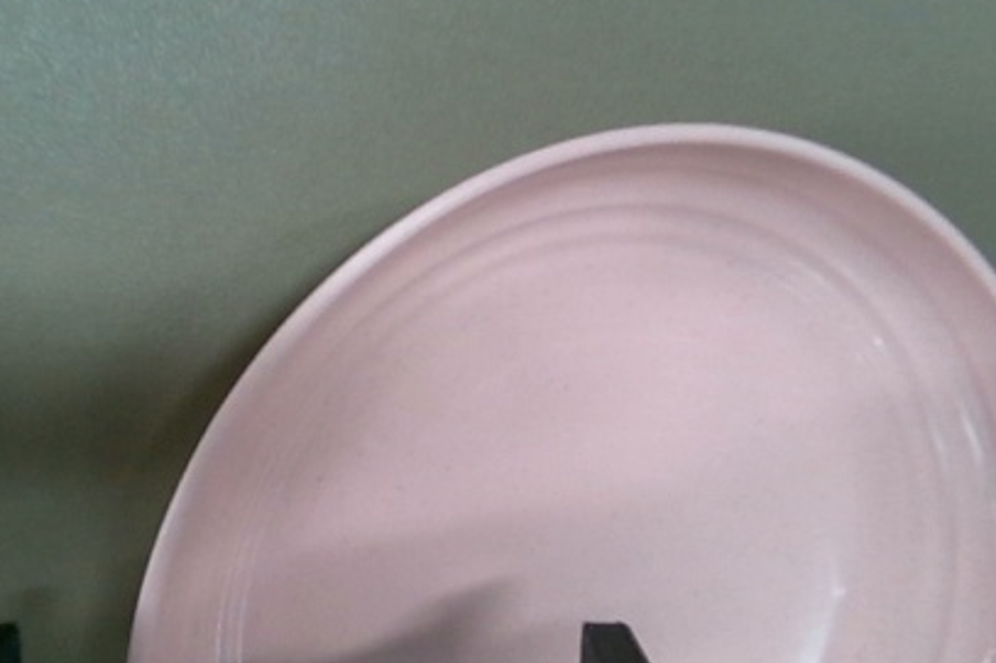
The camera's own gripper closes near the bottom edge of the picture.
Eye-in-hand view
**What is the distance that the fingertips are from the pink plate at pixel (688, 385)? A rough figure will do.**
about 9 cm

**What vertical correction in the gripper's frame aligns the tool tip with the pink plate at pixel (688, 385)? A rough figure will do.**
up 4 cm

